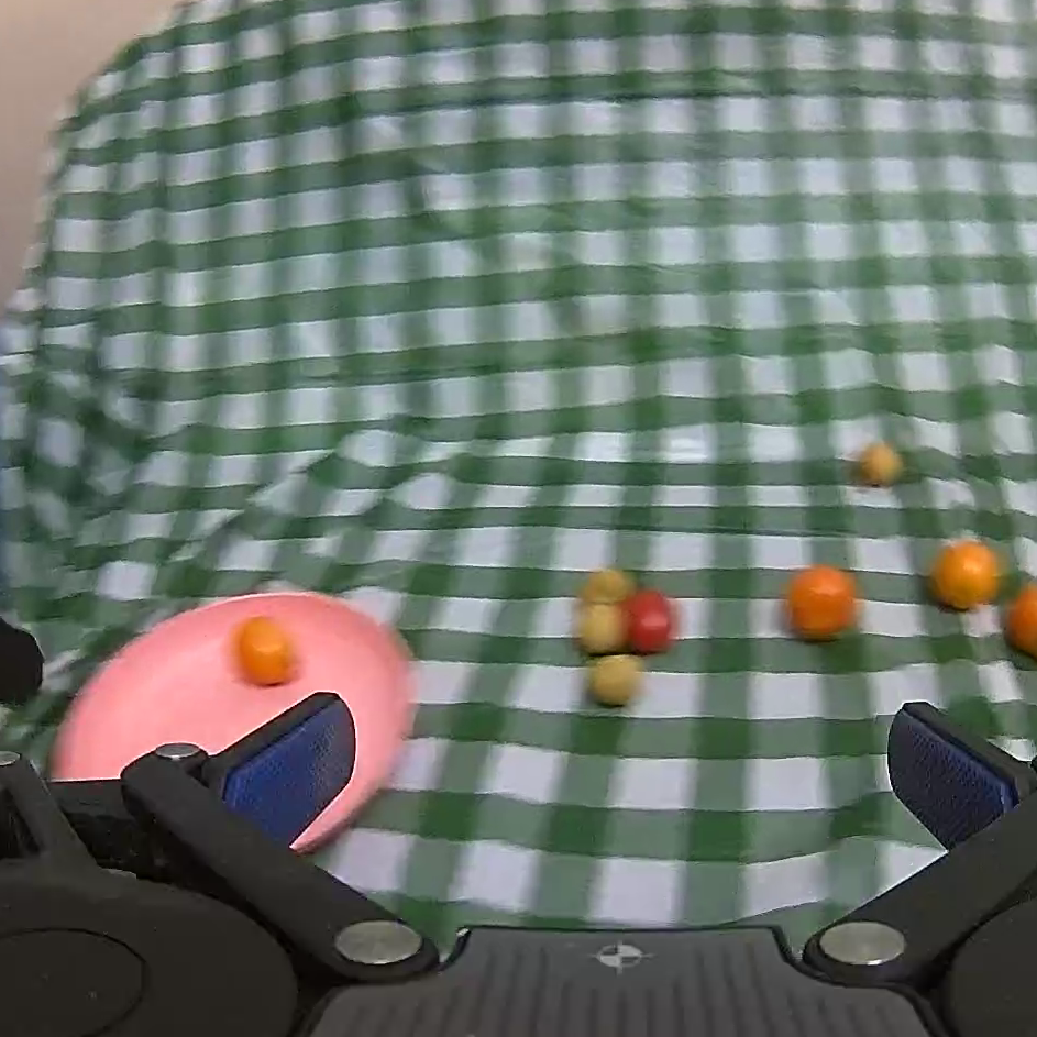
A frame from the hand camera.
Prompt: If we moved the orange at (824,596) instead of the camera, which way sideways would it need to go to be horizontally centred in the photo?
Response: left

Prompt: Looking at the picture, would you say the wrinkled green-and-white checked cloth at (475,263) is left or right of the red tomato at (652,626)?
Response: left

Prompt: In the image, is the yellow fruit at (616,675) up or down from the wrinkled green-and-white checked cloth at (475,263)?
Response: down

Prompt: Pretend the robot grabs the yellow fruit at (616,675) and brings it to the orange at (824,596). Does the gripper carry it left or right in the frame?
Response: right

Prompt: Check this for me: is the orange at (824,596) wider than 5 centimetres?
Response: no

